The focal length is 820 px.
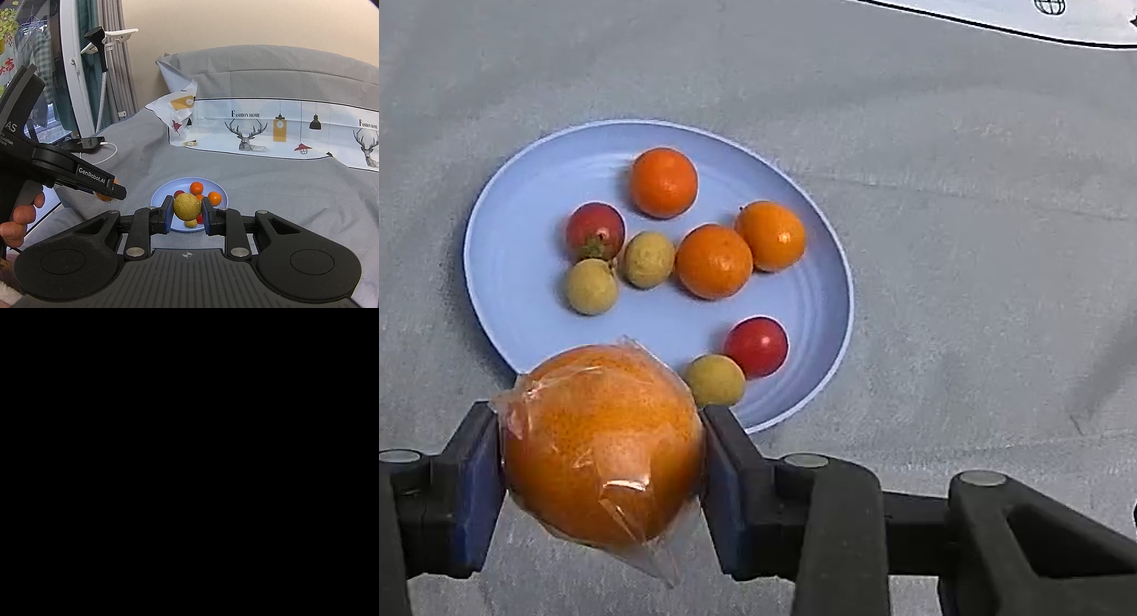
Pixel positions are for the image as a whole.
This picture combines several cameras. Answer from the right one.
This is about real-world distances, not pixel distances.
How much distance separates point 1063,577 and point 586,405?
0.075 metres

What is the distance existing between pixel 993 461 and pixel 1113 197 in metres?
0.264

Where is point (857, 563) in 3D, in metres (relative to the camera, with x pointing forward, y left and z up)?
(0.081, -0.011, -0.026)

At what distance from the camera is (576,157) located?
1.430 ft

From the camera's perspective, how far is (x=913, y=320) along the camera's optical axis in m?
0.452

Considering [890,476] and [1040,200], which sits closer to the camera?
[890,476]

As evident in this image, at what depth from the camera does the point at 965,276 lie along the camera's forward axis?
48.1 centimetres

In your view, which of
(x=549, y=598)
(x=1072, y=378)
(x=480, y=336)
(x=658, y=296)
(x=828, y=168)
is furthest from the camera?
(x=828, y=168)

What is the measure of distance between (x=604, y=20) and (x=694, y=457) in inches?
18.50

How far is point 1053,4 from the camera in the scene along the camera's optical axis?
68.1 centimetres

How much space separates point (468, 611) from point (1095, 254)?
444 millimetres

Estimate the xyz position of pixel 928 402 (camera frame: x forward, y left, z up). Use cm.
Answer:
(42.4, -9.1, -5.0)

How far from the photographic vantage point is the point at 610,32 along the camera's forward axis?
52.4 centimetres

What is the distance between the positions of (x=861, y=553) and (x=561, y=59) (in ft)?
1.553

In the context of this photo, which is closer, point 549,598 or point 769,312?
point 549,598

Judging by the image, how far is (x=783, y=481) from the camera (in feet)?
0.347

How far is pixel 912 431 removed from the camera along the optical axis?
41.0 centimetres

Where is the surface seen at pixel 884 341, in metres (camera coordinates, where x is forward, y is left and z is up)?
(0.438, -0.069, -0.018)

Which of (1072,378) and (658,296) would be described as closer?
(658,296)

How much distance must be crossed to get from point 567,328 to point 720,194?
0.409 ft

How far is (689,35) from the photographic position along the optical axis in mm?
543

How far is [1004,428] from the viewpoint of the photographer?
0.424 m

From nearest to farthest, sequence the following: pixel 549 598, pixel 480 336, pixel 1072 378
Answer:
pixel 549 598
pixel 480 336
pixel 1072 378
